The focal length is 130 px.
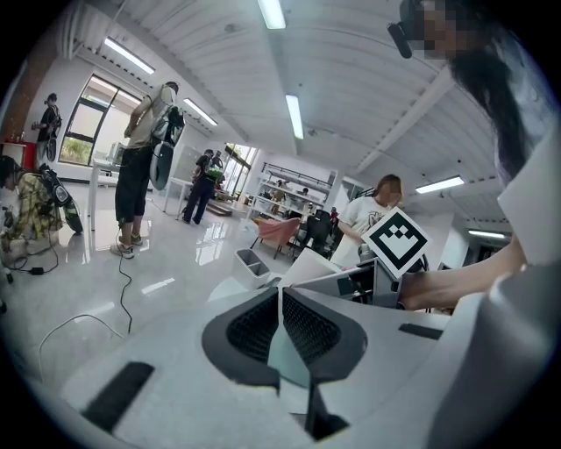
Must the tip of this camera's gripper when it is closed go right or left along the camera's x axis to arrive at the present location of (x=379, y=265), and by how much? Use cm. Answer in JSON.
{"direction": "right", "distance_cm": 10.2}

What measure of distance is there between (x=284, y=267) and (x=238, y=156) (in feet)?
14.66

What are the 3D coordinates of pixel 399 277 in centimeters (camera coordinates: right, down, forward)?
(12.1, 5.6, 10.4)

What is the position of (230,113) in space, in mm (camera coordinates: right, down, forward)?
(-1330, -2882, 2769)

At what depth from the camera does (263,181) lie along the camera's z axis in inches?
146.94

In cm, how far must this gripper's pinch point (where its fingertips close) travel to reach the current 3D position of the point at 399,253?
12.2

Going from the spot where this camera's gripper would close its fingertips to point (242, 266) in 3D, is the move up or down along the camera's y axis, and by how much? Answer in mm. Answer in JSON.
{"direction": "down", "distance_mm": 80}

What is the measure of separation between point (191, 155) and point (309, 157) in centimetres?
388.2

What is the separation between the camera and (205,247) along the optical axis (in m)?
1.80

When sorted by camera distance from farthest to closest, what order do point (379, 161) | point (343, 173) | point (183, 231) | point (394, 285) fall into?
point (343, 173) > point (379, 161) > point (183, 231) > point (394, 285)

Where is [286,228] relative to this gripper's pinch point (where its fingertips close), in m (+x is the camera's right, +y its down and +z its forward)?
(0.084, 0.035, 2.193)

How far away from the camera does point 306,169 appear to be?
4.46m

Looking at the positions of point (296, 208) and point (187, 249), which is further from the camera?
point (296, 208)

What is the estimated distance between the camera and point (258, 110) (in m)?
2.49

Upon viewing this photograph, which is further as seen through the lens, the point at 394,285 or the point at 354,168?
the point at 354,168

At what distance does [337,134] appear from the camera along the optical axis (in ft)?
7.43

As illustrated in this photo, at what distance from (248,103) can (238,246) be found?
3044 millimetres

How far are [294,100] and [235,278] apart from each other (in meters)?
2.30

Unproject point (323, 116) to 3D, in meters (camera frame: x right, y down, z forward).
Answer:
(0.806, -2.015, 2.031)

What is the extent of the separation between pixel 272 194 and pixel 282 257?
196.7 centimetres

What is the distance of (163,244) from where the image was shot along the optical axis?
137.7 cm

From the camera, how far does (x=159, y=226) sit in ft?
5.50

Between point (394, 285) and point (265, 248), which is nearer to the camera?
point (394, 285)

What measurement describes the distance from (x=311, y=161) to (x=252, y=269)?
4055 mm

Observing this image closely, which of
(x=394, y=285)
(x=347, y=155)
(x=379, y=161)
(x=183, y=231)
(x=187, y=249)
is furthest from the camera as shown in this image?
(x=347, y=155)

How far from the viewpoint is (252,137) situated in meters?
3.92

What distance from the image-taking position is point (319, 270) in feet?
0.56
